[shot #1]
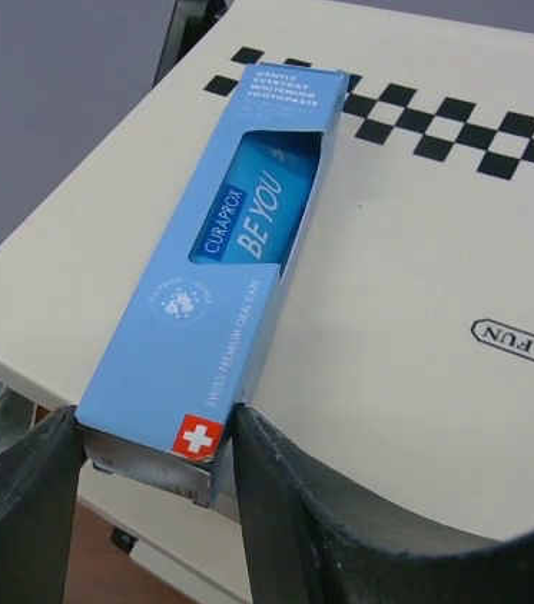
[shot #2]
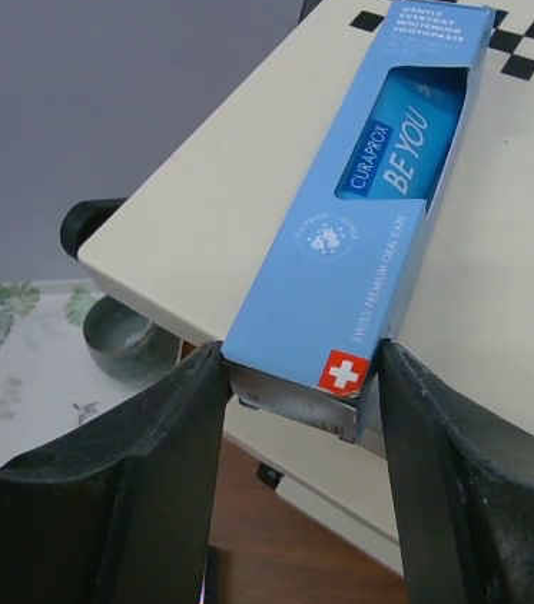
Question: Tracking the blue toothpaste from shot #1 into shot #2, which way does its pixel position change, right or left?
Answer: Right.

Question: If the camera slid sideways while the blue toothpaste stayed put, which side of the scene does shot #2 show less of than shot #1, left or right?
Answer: Right.

